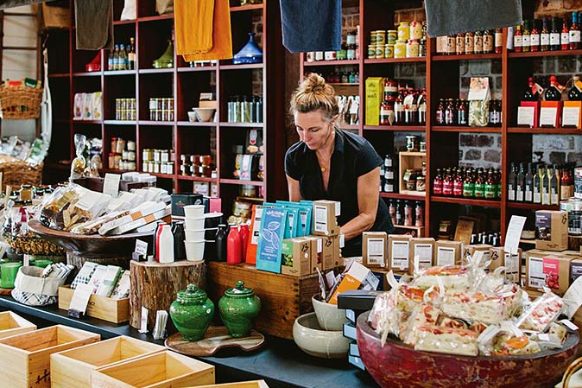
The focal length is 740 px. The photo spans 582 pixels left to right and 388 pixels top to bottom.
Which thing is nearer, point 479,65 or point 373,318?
point 373,318

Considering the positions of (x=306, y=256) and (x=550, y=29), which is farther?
(x=550, y=29)

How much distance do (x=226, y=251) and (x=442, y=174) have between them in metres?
2.55

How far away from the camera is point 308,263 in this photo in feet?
8.41

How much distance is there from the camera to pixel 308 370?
7.48 ft

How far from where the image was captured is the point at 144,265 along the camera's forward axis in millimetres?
2673

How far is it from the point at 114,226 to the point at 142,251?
0.29 m

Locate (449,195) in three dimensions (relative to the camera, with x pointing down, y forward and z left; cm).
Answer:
(1, 489, -105)

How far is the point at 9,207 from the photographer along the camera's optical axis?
3762mm

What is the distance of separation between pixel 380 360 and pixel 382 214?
2046mm

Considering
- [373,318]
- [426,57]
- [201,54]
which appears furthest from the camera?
[426,57]

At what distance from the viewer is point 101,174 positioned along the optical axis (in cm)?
728

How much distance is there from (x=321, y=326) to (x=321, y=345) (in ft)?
0.33

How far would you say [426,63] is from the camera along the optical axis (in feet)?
16.6

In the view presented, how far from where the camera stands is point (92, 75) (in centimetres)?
738

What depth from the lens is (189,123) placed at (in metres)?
6.43

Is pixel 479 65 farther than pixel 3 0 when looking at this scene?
Yes

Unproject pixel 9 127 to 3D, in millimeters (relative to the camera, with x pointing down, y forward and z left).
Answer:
(-688, 7716, 2894)

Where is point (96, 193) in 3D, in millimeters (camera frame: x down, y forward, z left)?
(-6, 3398, 880)

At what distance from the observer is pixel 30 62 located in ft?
25.5

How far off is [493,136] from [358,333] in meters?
3.24

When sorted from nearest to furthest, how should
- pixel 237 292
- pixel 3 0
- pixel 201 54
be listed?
pixel 237 292
pixel 201 54
pixel 3 0

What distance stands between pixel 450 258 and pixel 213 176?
408 centimetres
